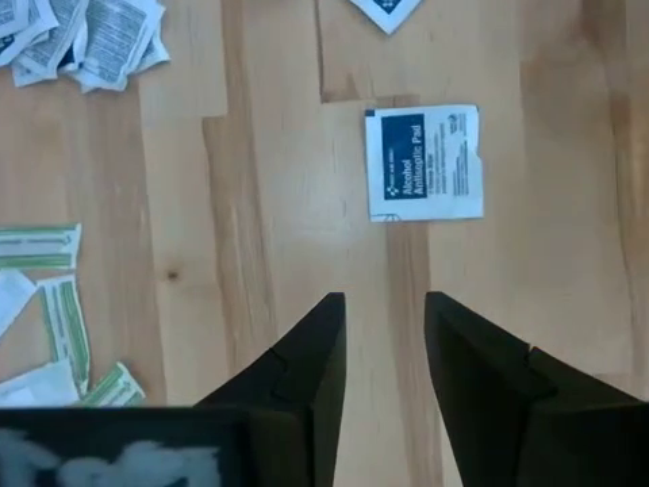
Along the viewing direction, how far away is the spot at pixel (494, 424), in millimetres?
67mm
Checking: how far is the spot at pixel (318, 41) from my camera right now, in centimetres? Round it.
20cm
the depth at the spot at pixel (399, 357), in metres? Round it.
0.20m
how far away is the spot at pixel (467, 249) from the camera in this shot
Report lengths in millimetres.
192mm
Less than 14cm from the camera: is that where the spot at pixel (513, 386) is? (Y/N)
Y
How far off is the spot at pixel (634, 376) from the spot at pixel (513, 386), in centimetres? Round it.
17cm
